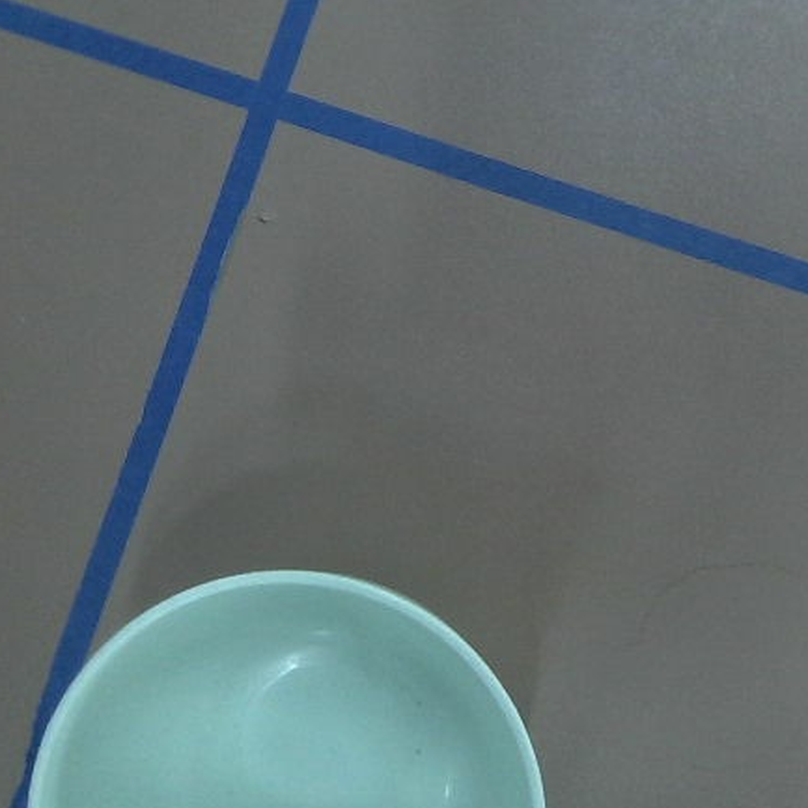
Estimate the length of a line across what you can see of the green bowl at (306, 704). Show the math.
Actual span ≈ 11.7 cm
Edges: (62, 703), (510, 703)
Span in the image = 510 - 62 = 448 px
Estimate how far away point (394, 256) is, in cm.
28.4
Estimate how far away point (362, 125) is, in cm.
28.5
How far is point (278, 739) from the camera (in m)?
0.271
